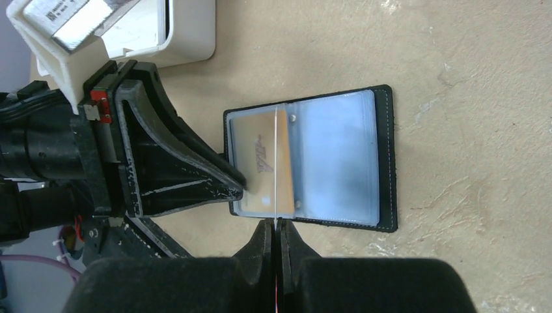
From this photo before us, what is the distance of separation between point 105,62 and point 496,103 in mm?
248

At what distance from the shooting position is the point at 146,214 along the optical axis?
21.2 cm

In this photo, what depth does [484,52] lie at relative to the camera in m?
0.17

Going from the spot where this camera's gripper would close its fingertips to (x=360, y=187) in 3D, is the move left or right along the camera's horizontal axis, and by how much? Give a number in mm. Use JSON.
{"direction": "right", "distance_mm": 60}

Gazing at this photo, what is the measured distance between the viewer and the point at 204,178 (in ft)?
0.72

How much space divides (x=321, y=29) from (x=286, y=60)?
38 millimetres

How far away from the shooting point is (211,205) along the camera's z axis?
0.30 metres

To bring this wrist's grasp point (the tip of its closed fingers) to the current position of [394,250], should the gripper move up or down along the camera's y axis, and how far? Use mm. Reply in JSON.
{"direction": "down", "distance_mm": 40}

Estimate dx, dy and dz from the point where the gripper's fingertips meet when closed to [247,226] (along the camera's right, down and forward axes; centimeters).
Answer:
(-3.1, 3.9, 13.1)

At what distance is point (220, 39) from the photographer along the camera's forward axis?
0.913 feet

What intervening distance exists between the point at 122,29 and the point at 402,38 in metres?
0.26

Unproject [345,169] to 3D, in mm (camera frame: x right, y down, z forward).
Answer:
(49, 7, 213)

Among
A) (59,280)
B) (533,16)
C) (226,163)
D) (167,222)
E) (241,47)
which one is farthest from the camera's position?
(59,280)

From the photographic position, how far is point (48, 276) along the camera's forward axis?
55.5 centimetres

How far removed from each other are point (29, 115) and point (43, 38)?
0.06m

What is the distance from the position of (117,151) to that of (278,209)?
0.13 m

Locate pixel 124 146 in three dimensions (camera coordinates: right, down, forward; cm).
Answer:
(-9.9, -0.9, 17.7)

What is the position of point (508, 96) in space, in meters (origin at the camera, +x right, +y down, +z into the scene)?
(0.135, -0.038, 0.166)

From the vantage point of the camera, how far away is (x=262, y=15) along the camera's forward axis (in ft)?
0.82

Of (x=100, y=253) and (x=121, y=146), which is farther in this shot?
(x=100, y=253)

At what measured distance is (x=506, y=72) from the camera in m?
0.17

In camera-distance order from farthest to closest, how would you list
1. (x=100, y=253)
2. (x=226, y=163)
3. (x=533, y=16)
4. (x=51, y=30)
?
(x=100, y=253) → (x=226, y=163) → (x=533, y=16) → (x=51, y=30)

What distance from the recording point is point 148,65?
19.4 centimetres

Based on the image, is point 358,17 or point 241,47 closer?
point 358,17

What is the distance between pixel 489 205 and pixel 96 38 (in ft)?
0.85

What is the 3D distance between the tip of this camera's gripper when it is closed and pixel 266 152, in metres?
0.10

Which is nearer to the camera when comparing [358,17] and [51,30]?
[51,30]
